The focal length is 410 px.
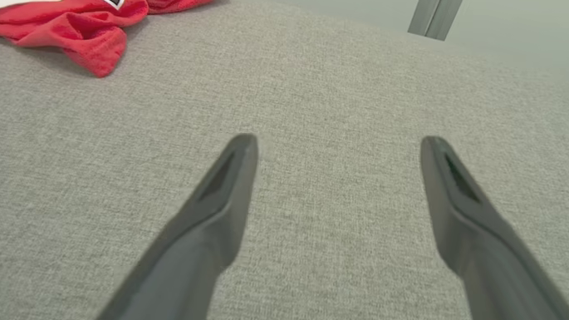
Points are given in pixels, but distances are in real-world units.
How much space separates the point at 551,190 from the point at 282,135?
0.591 feet

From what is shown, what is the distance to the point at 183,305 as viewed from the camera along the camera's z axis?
0.07 m

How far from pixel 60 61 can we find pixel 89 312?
18.0cm

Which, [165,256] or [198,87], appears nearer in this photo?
[165,256]

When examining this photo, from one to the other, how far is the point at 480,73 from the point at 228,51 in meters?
0.24

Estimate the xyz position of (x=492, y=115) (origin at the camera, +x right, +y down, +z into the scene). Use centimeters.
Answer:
(16.7, -3.5, 30.8)

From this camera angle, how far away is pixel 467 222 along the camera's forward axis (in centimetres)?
7.5

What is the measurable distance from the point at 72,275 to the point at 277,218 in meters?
0.09

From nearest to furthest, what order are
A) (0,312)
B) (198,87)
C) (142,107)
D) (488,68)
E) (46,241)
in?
(0,312) < (46,241) < (142,107) < (198,87) < (488,68)

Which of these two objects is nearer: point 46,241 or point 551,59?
point 46,241

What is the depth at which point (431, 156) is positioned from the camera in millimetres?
95

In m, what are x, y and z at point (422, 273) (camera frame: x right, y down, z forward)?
(0.069, 0.056, 0.200)

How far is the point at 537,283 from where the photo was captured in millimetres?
63

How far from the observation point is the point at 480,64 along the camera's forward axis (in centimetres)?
39.2

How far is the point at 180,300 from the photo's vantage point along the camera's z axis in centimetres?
7.0

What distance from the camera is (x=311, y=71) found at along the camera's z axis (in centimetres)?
31.3

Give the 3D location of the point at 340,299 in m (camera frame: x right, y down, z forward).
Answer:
(0.026, 0.063, 0.187)

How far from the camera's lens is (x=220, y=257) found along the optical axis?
8.5cm

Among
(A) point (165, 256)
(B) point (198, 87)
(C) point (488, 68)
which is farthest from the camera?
(C) point (488, 68)

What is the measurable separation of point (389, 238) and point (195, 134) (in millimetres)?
125

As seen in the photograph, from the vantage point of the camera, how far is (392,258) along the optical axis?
0.20 m

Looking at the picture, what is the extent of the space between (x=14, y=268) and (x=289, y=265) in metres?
0.12

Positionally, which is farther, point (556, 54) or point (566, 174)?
point (556, 54)
